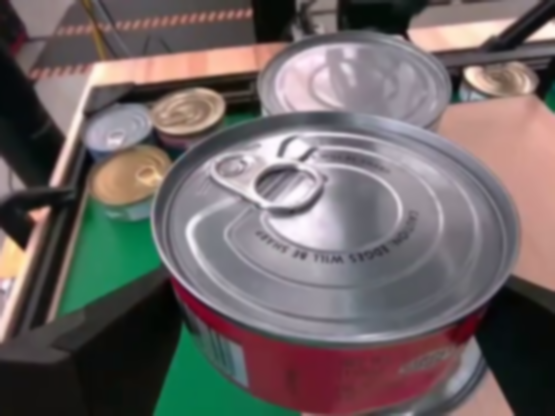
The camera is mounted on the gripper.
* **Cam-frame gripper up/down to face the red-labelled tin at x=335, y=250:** Up.
